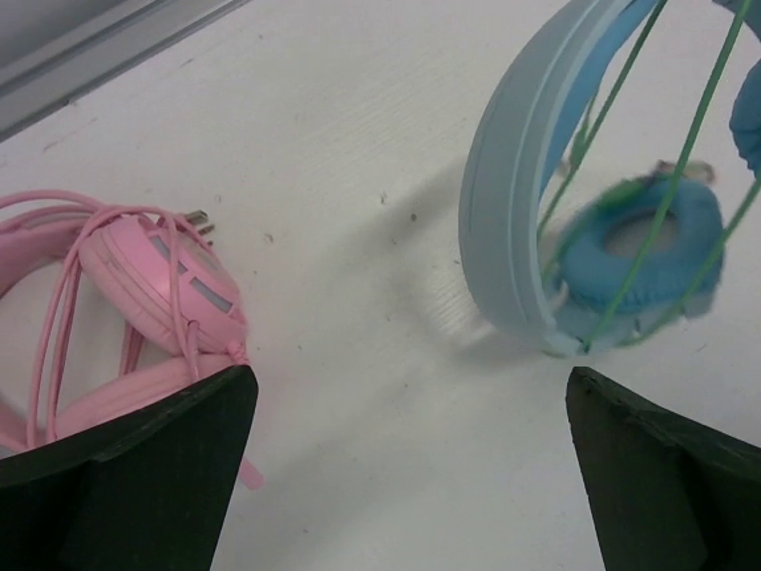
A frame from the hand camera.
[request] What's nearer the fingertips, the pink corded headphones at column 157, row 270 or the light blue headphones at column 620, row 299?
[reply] the light blue headphones
